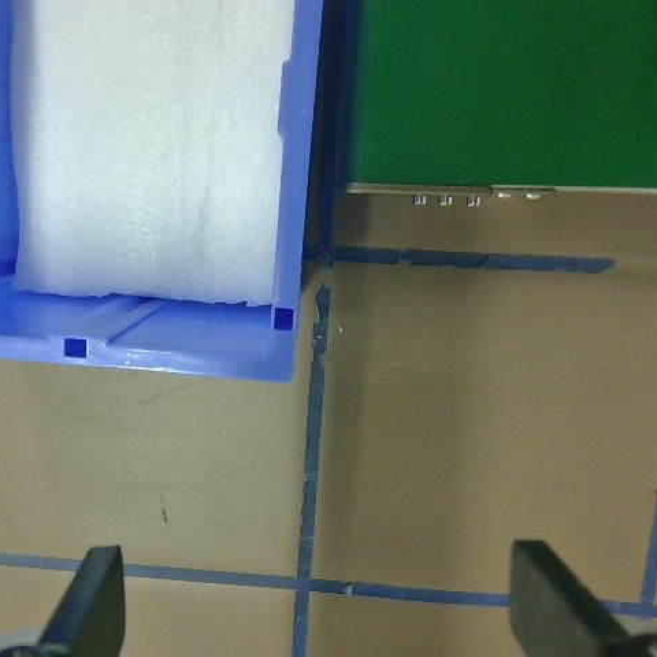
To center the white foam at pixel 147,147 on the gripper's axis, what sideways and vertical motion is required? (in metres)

0.084 m to the left, 0.145 m up

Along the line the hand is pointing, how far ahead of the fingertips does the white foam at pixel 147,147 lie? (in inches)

9.7 in

